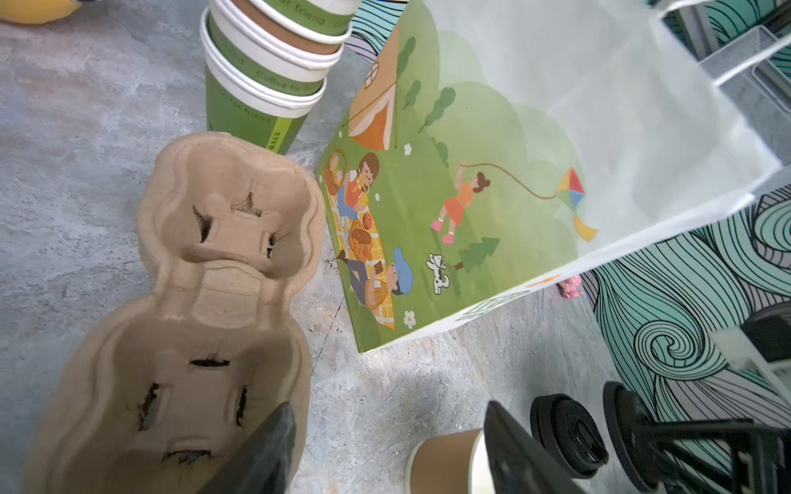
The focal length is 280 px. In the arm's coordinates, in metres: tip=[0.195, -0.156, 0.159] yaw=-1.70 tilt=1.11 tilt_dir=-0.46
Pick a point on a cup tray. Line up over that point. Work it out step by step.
Cup tray: pixel (223, 239)
Spot straight below the gripper: (270, 427)
Offset right in the image ≈ -0.066 m
Offset up in the image ≈ 0.112 m
Image right, in the arm's axes = (cos(yaw), sin(yaw)) = (cos(-1.70), sin(-1.70)) = (-0.129, -0.992)
Image up, in the arm's axes = (-sin(yaw), cos(yaw)) = (0.992, -0.129)
Move = offset right · image right + offset up · image up = -0.066 · (-0.129, -0.992) + 0.112 · (0.992, -0.129) = (0.120, 0.051) m
Goal = tip + move = (0.195, -0.156) + (0.120, 0.051) = (0.315, -0.105) m
Distance to move = √(0.120² + 0.051²) = 0.130 m
Lined up before the move (within 0.02 m)? 0.130 ≥ 0.02, so no
